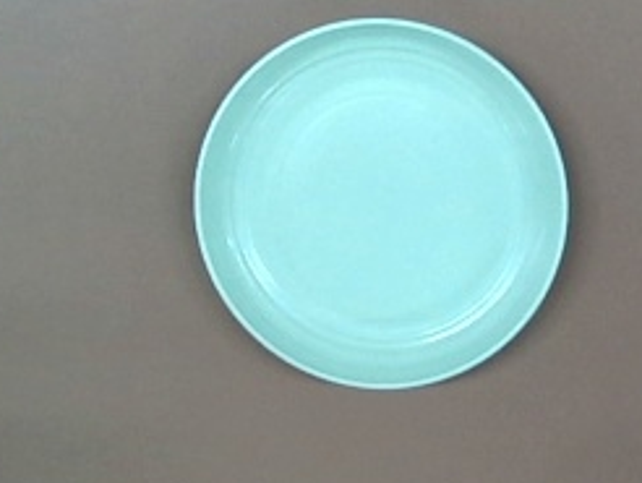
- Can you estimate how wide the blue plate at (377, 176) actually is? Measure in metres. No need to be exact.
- The blue plate at (377, 176): about 0.20 metres.
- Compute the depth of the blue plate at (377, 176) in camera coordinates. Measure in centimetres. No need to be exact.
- Approximately 55 centimetres.
